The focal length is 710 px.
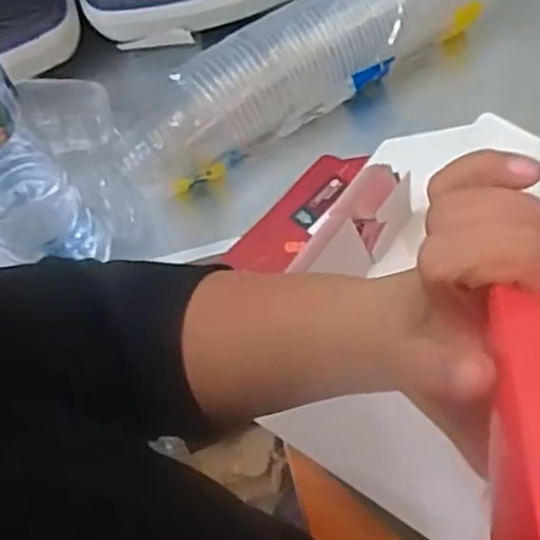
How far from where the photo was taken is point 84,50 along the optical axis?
29.95 inches

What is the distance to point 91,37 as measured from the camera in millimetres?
753

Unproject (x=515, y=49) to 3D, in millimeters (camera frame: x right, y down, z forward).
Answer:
(242, -215, 716)

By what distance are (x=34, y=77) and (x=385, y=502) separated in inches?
20.35

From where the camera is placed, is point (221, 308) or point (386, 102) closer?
point (221, 308)

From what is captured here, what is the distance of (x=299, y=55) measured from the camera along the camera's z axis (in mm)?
682

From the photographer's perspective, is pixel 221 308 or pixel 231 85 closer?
pixel 221 308

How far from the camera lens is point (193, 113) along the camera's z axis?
0.655 metres

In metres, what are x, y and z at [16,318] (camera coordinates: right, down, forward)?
(-0.130, 0.026, 0.375)

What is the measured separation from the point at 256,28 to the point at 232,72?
0.060m

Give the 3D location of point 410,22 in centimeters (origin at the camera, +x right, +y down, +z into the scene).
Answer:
(13.7, -23.5, 70.8)

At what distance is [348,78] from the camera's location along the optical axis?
699 mm

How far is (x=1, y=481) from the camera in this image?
0.382m

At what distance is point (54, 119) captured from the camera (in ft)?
2.376

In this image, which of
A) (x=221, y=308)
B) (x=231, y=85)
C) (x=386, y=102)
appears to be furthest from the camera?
(x=386, y=102)

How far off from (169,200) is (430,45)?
0.296 metres

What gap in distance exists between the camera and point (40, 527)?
15.24 inches

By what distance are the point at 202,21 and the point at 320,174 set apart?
0.663 feet

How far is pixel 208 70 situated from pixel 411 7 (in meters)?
0.212

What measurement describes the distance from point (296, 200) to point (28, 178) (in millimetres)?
233

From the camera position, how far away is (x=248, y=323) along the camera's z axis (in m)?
0.357

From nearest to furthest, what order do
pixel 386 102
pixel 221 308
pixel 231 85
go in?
pixel 221 308 → pixel 231 85 → pixel 386 102
